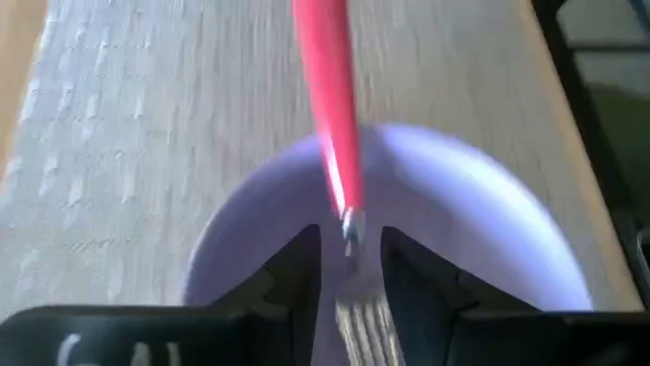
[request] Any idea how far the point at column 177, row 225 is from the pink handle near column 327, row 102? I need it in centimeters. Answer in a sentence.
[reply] From the point at column 177, row 225 to the pink handle near column 327, row 102 it is 12.3 cm.
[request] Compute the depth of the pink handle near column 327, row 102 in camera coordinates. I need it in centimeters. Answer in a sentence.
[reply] Along the camera's viewing axis, the pink handle near column 327, row 102 is 11.8 cm out.
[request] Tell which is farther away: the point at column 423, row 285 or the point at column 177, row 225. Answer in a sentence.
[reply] Out of the point at column 423, row 285 and the point at column 177, row 225, the one further from the camera is the point at column 177, row 225.
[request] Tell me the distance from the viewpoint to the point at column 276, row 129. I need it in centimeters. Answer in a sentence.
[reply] Measured from the camera, the point at column 276, row 129 is 21.4 cm away.
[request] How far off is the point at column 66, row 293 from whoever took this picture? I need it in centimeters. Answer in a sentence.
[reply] Seen from the camera, the point at column 66, row 293 lies at a depth of 17.1 cm.
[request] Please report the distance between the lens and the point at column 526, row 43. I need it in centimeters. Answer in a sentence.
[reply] Seen from the camera, the point at column 526, row 43 lies at a depth of 26.2 cm.
